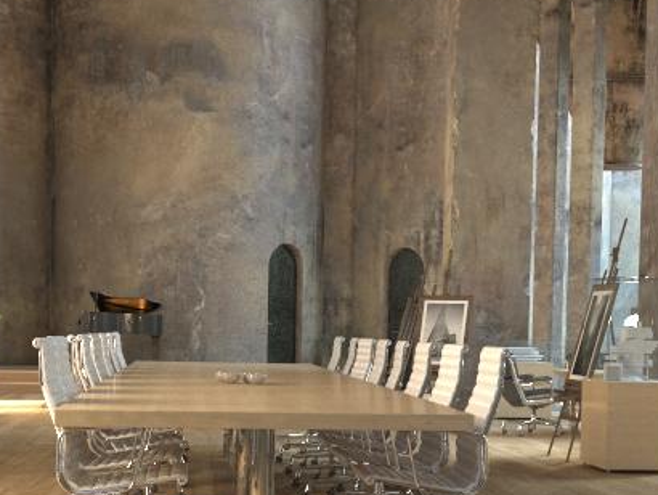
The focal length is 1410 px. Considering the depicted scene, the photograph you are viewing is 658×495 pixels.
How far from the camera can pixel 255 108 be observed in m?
25.4

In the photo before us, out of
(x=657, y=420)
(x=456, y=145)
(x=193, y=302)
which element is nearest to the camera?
(x=657, y=420)

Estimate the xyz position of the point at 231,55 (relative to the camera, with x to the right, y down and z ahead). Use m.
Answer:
(-1.66, -3.29, 25.30)

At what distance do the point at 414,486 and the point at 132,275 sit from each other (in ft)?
64.2

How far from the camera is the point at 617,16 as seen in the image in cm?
2058

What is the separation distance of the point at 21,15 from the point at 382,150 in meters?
6.78

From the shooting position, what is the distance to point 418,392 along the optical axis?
25.4 feet

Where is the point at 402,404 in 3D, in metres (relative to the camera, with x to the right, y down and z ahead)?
(0.32, 0.69, 6.17)

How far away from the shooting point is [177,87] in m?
25.1

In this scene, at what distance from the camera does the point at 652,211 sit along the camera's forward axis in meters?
12.3

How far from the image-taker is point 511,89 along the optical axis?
19014 mm

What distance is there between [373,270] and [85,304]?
207 inches

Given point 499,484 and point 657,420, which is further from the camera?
point 657,420

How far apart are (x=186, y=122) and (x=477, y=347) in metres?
8.41

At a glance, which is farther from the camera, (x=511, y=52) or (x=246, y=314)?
(x=246, y=314)

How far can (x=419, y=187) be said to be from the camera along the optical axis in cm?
2586

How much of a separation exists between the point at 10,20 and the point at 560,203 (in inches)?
431

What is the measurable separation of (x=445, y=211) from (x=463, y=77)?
1781 millimetres

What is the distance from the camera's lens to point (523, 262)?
18.9 m

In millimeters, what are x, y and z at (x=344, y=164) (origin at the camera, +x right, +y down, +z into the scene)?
(305, -1545, 27267)

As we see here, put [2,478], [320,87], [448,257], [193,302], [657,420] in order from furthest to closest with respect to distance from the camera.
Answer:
1. [320,87]
2. [193,302]
3. [448,257]
4. [657,420]
5. [2,478]

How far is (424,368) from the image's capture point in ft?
25.6

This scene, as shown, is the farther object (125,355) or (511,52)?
(125,355)
